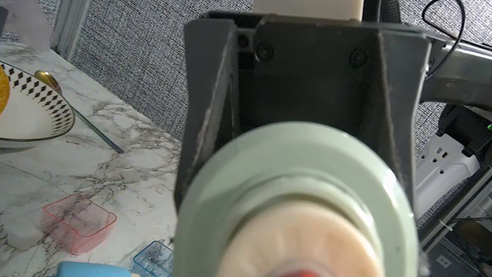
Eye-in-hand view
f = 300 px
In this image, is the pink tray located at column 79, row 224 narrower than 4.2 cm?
no
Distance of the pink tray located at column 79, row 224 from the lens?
0.360 m
